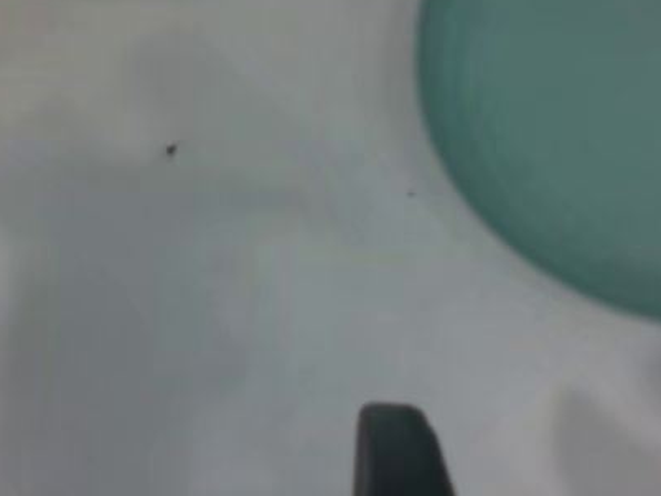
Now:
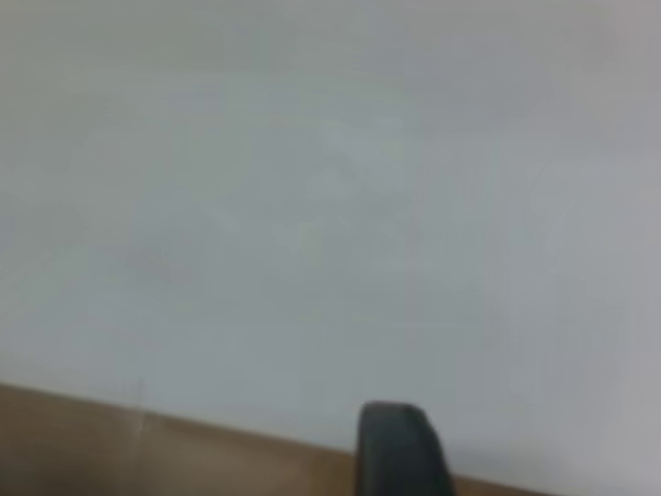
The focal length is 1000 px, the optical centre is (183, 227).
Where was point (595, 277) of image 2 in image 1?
out of view
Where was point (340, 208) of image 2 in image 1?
out of view
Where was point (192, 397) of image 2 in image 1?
out of view
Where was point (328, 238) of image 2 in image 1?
out of view
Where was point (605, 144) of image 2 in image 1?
out of view
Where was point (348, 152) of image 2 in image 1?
out of view
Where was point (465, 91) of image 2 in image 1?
out of view
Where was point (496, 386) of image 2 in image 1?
out of view
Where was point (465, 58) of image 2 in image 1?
out of view
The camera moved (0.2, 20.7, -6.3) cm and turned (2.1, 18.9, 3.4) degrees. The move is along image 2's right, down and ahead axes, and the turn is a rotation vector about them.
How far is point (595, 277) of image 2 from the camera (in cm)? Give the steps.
Match in image 1: out of view, so can't triangulate
Depth: about 39.2 cm
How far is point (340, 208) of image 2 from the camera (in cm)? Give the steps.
Match in image 1: out of view, so can't triangulate
Depth: about 40.5 cm
